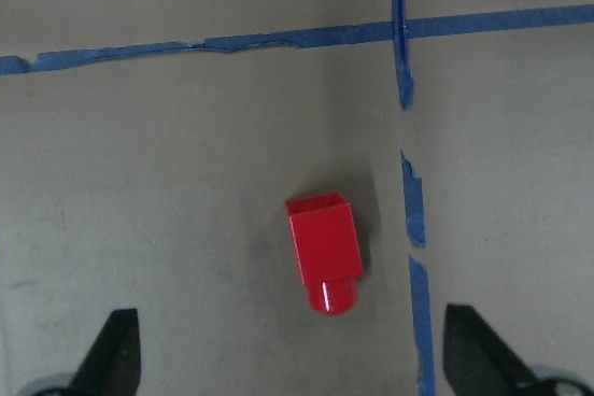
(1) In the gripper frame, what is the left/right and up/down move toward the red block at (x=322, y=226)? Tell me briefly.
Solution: Go 0.022 m right and 0.007 m up.
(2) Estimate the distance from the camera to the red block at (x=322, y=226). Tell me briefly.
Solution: Close to 0.243 m.
